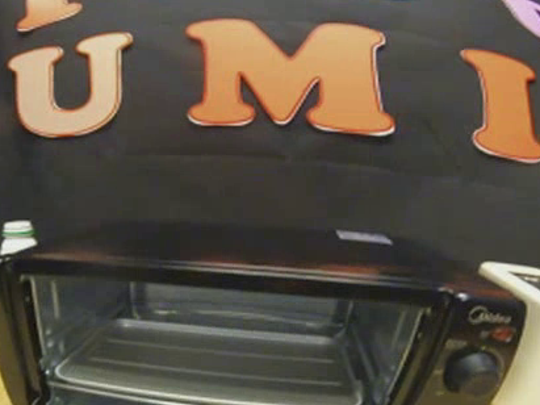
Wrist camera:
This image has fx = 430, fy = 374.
distance camera to the point at (29, 388) ... 10.7in.
depth at the point at (84, 324) ... 14.0in.
the bottle cap near (19, 237) → the point at (84, 324) length ... 11.9in.
the bottle cap near (19, 237) camera distance ... 22.3in.
proximity winner the point at (145, 395) vs the point at (344, 374) ... The point at (145, 395).
the point at (171, 159) depth (from camera) ... 34.1in.
